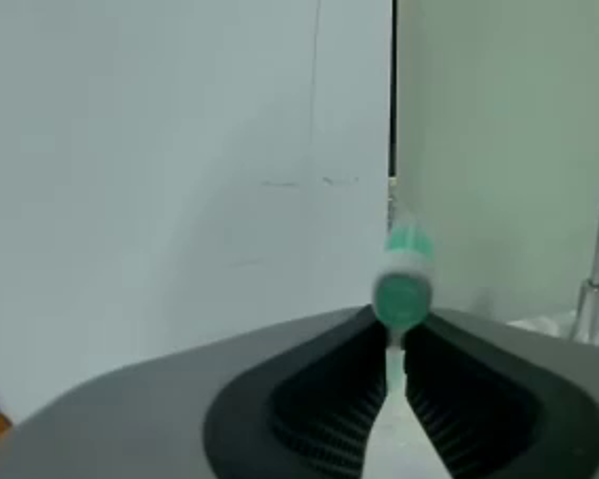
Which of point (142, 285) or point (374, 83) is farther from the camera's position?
point (142, 285)

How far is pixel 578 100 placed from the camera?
0.42 m

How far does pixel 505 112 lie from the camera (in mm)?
456

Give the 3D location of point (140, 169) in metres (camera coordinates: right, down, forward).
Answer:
(-0.204, -0.079, 0.400)

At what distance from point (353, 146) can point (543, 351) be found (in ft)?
1.05

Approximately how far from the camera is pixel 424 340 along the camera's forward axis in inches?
3.65

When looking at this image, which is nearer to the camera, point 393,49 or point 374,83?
point 374,83

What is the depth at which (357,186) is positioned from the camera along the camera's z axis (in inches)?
14.29

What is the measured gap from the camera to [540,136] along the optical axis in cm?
45.4

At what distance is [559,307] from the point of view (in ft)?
1.73

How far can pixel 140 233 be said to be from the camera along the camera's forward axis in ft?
1.37

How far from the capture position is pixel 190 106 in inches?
14.66

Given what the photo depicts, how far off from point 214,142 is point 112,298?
10.24 inches

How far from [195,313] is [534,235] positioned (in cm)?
57.7

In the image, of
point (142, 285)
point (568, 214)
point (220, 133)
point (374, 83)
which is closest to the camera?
point (374, 83)

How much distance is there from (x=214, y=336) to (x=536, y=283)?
0.56 m

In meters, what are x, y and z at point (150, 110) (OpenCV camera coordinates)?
(-0.194, -0.150, 0.382)

